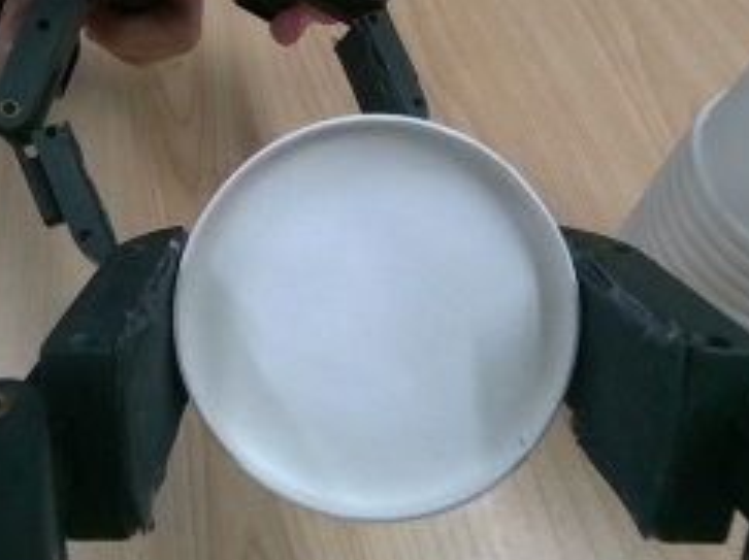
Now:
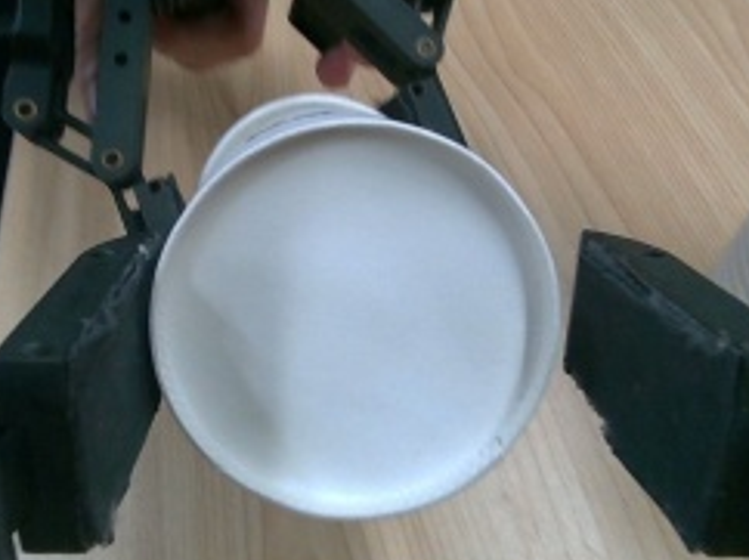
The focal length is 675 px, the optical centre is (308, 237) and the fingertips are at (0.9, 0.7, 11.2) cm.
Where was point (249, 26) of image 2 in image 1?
[189, 22]
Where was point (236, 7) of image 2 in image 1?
[176, 4]
